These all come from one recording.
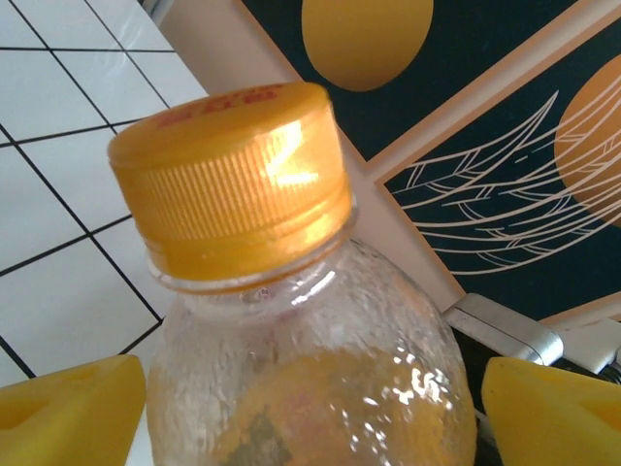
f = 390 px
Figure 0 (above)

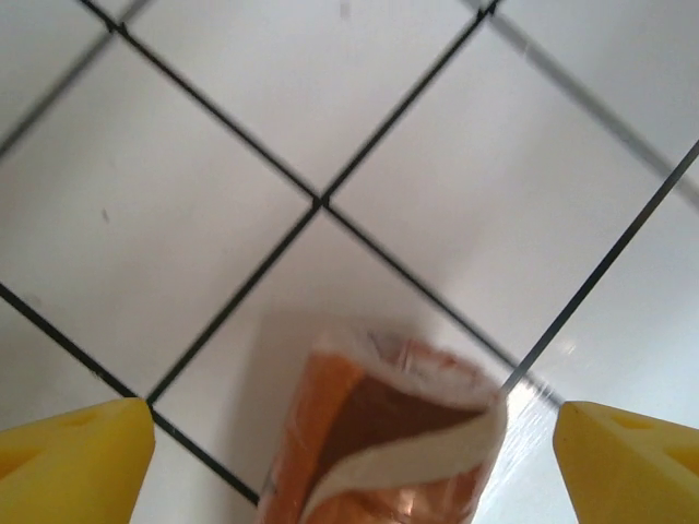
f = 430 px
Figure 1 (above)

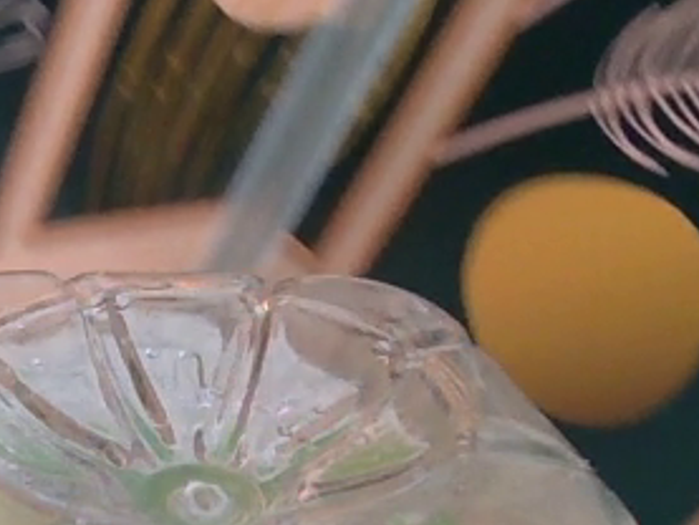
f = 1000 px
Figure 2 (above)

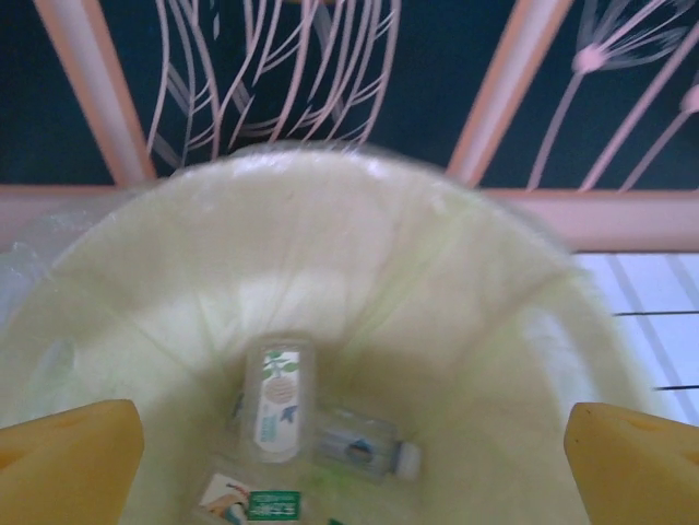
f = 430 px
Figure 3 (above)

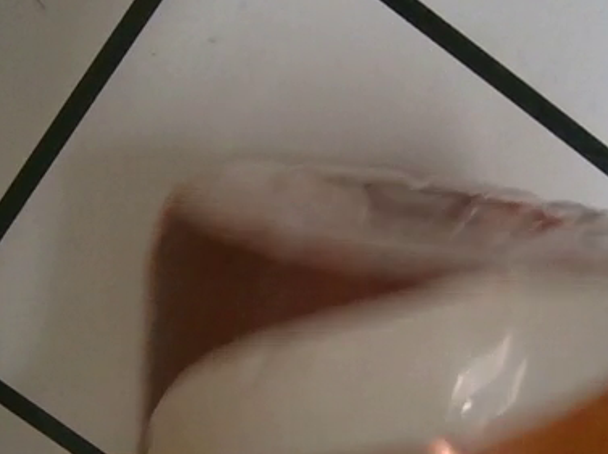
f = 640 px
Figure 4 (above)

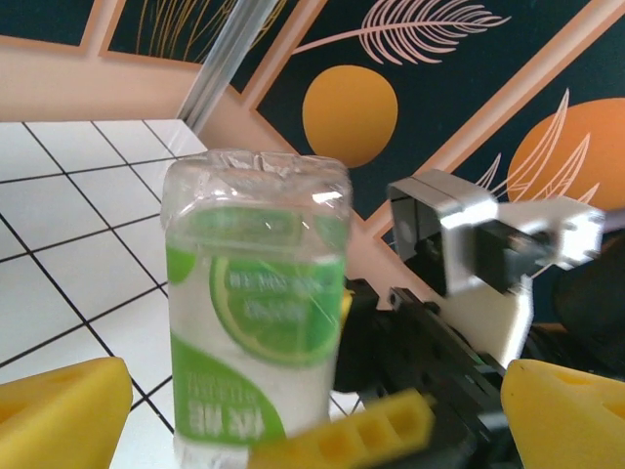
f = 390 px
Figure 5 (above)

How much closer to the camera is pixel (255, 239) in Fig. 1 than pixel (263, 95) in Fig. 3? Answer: 215 millimetres.
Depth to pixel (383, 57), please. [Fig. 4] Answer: About 110 millimetres.
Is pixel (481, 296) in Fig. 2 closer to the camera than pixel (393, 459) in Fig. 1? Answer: Nope.
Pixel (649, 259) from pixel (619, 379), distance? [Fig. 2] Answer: About 88 millimetres.
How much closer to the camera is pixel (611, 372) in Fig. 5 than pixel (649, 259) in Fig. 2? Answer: 534 millimetres.
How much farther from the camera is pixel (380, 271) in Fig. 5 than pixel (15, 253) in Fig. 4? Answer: 622 millimetres.
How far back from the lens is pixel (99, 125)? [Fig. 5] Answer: About 608 millimetres.
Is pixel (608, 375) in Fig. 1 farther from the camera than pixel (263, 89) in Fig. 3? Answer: Nope.
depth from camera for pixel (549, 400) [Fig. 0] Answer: About 69 millimetres.
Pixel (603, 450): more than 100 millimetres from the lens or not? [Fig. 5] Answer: Nope.
